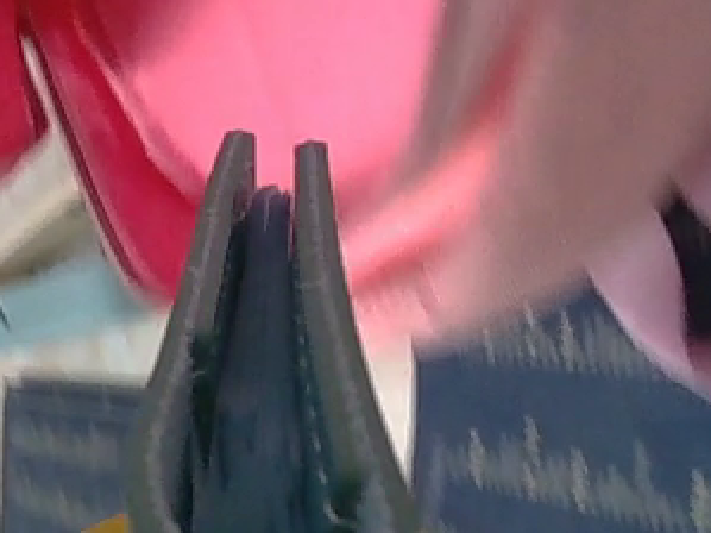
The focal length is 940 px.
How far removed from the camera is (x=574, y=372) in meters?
0.235

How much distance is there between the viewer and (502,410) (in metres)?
0.250

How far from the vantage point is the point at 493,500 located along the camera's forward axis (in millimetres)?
252

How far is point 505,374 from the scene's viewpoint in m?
0.249

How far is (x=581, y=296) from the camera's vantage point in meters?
0.231

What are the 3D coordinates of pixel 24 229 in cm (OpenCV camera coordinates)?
(-14.6, -1.6, 40.0)

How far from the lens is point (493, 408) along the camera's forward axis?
0.253 m

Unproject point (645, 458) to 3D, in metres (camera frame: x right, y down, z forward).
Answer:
(0.065, 0.043, 0.222)

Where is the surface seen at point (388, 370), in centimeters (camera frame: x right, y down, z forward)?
(0.9, 3.1, 29.0)

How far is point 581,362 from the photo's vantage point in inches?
9.18

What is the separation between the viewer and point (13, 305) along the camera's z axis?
1.383ft

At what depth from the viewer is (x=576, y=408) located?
235 millimetres
